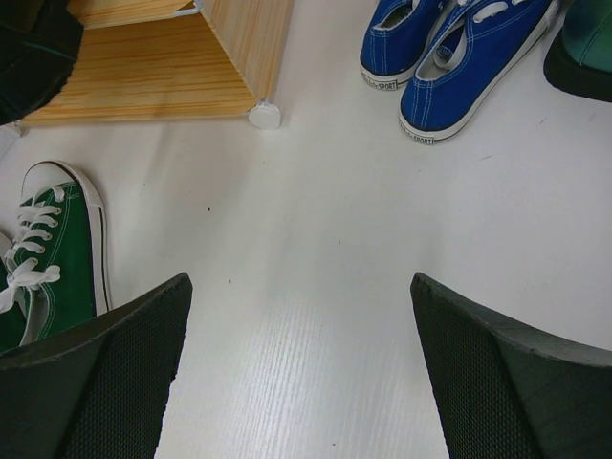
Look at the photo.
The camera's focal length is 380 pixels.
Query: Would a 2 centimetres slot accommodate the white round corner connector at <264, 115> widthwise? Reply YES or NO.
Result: NO
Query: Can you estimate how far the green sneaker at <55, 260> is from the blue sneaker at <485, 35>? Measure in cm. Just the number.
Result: 47.9
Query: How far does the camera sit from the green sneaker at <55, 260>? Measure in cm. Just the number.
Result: 38.8
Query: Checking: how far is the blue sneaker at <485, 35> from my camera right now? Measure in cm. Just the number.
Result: 34.1
